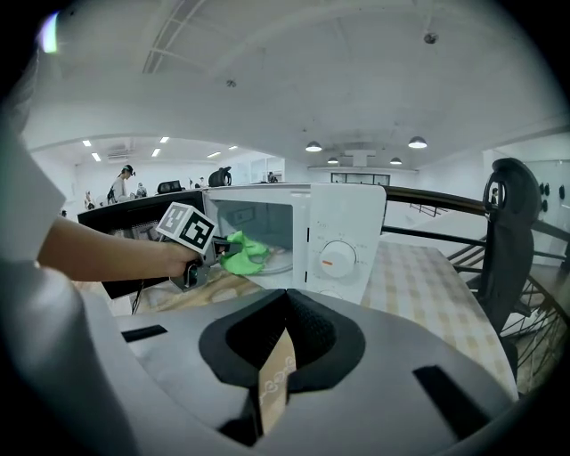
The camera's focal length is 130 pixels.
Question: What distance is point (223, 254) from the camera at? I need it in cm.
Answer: About 28.8cm

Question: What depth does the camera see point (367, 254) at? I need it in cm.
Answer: About 13.7cm

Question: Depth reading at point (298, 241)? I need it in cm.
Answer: About 22.0cm

